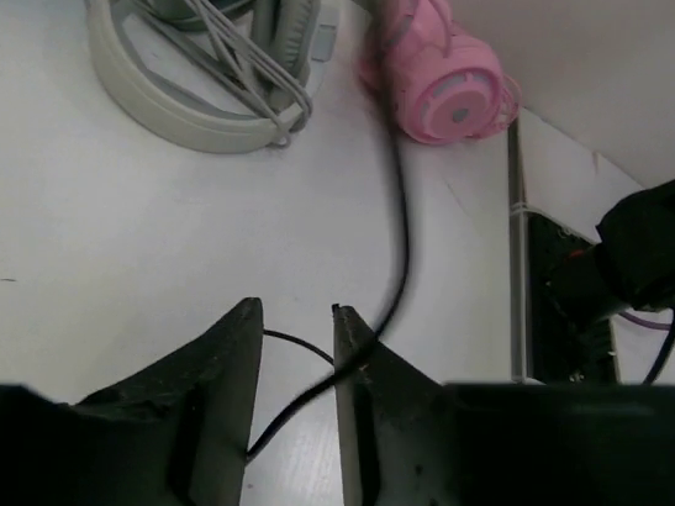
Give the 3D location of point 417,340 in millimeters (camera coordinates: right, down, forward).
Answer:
(61, 67, 374)

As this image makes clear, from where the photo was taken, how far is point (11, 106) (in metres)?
0.30

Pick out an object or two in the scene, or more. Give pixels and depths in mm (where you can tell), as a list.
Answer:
- all-pink headphones [451,78]: 429 mm
- black cable [399,207]

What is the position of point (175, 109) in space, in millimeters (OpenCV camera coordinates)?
(-110, -98, 326)

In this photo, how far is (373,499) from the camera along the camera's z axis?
0.06m

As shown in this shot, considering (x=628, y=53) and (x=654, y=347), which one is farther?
(x=628, y=53)

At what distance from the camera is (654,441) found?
3.3cm

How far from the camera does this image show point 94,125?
327 mm

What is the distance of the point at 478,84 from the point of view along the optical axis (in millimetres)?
437

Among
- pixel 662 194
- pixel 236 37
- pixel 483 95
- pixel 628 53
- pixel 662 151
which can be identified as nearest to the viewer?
pixel 236 37

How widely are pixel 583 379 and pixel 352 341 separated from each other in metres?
0.40

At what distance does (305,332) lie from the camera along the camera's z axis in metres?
0.33

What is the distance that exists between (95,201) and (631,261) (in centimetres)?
39.6

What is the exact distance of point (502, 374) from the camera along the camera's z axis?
15.75 inches

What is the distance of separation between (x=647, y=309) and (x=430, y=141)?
24.1 centimetres

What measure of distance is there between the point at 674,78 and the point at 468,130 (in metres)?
0.30

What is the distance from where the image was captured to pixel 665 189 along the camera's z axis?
0.38 meters

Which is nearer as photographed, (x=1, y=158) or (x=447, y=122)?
(x=1, y=158)
